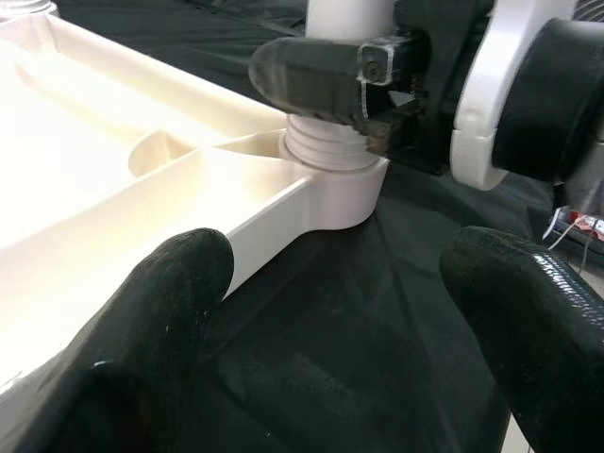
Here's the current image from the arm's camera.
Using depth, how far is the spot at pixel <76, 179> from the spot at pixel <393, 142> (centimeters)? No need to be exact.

16 cm

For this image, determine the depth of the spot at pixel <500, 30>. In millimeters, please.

99 mm

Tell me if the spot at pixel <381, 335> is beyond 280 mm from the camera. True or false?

false

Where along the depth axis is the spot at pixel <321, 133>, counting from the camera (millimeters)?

163 mm

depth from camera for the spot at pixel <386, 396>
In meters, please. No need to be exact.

0.15 m

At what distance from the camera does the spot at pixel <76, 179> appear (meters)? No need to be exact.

0.20 m

